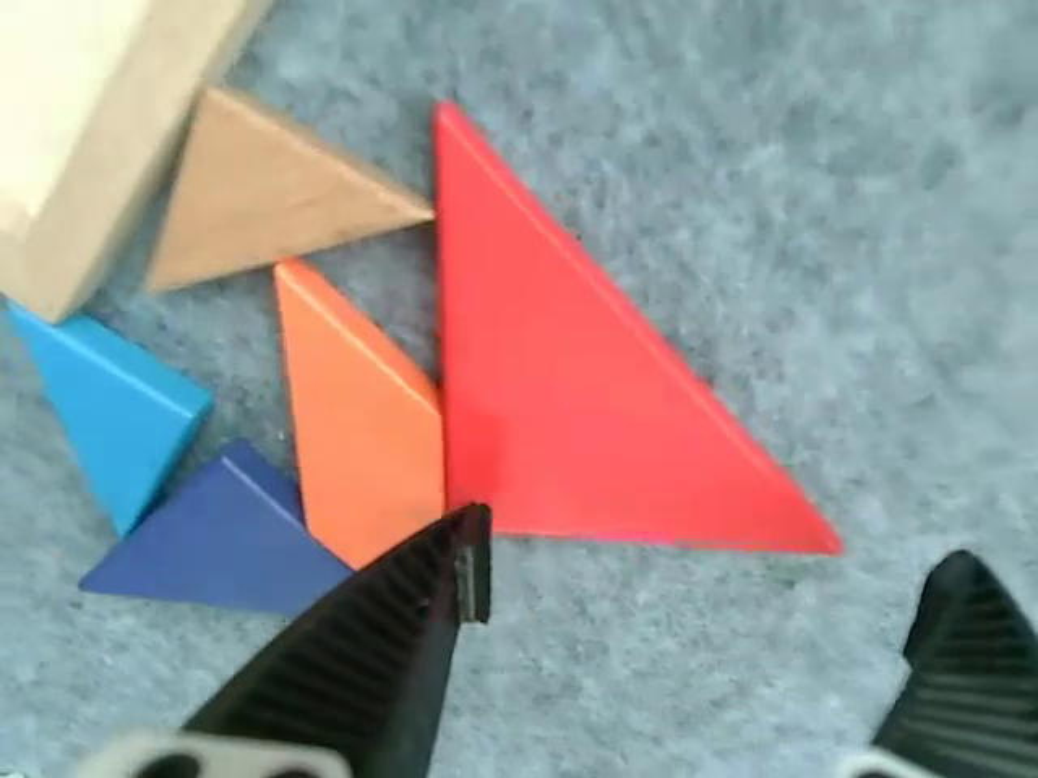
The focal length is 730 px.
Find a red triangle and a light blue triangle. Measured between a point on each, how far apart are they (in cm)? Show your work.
Red triangle: at (581, 425), depth ≈ 12.2 cm
Light blue triangle: at (132, 414), depth ≈ 12.4 cm
Difference in the image plane ≈ 7.6 cm
Depth difference = 12.4 - 12.2 = 0.2 cm
Distance = √(difference in the image plane² + depth difference²) = √(7.6² + 0.2²) = 7.6 cm
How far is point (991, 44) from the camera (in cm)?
10.0
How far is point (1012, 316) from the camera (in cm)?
11.6
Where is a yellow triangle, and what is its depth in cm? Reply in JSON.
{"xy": [265, 193], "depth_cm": 10.6}
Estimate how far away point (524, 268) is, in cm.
11.0
